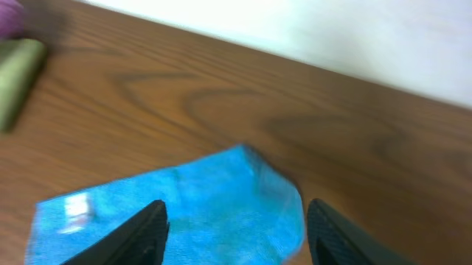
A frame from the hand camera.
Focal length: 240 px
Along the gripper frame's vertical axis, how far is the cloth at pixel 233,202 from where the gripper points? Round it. Down: 11 centimeters.
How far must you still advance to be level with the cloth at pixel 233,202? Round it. Approx. 13 centimeters.
